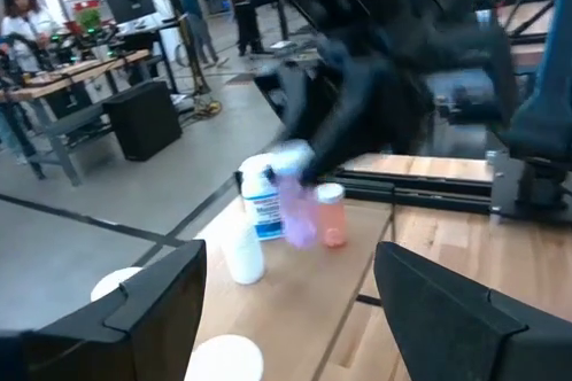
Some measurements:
> You're looking through the wrist camera. How would you move to aim straight at the white cap at (224, 374)? Answer in inches. Leave out the unit. Use signs: + is right and up.
[-1.2, -4.0]
> Which way is the pink bottle at (329, 192) from the gripper, left or right?
right
> If the end effector travels 0.9 in straight along where it's pointed, does it stop short of the white cap at (224, 374)? Write 1 for yes and 0 for no.
1
> What's the along-axis gap between the gripper tips and the pink bottle at (329, 192)? Answer in inches. Leave out the unit.
9.2
